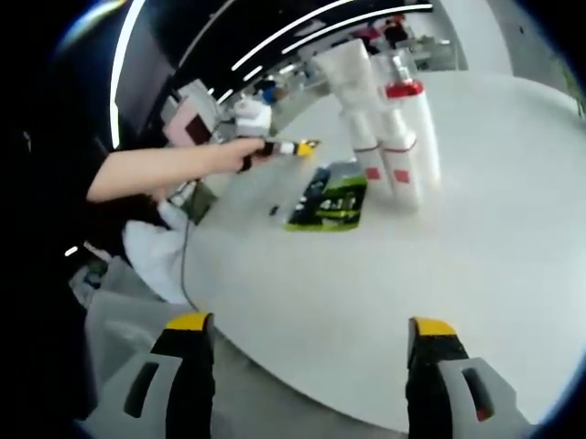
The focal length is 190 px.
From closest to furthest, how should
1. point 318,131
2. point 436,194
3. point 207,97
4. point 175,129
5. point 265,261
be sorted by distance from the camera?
1. point 436,194
2. point 265,261
3. point 318,131
4. point 175,129
5. point 207,97

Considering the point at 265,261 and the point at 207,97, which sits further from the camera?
the point at 207,97

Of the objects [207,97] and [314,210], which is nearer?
[314,210]

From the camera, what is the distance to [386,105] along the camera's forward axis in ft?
0.455

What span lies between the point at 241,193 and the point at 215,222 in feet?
0.343

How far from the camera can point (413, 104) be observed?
0.429 feet

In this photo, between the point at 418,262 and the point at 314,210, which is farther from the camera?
the point at 314,210

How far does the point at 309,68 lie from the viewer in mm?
3688

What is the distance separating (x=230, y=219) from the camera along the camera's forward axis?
429 mm

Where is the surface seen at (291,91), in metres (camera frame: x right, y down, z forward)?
(-0.201, -2.051, 2.374)

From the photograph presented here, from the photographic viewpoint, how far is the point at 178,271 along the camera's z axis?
1.399 feet

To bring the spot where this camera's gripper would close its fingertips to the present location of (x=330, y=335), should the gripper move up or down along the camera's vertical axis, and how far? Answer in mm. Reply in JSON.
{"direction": "down", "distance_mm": 40}

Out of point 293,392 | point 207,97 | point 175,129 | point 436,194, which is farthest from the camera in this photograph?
point 207,97

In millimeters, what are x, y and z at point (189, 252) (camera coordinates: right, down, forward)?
(-306, 63, 451)

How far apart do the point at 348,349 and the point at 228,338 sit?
0.515ft

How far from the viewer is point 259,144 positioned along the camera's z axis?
0.341m

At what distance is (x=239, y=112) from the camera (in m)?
0.291

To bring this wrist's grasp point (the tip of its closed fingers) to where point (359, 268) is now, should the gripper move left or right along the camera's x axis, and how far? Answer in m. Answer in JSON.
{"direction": "right", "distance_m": 0.043}

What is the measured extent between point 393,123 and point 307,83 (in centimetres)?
296.1

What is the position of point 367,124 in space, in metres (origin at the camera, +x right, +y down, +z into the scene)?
(0.056, -0.094, 0.151)

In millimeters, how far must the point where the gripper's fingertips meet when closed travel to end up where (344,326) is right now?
48

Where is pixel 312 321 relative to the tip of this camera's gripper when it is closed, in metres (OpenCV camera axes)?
(-0.004, 0.034, 0.046)

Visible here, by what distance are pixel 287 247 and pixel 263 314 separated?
9.5 centimetres

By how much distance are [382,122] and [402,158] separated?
0.036m

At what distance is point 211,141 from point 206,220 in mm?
324

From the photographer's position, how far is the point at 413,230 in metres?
0.180

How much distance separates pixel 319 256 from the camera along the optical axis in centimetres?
22.4
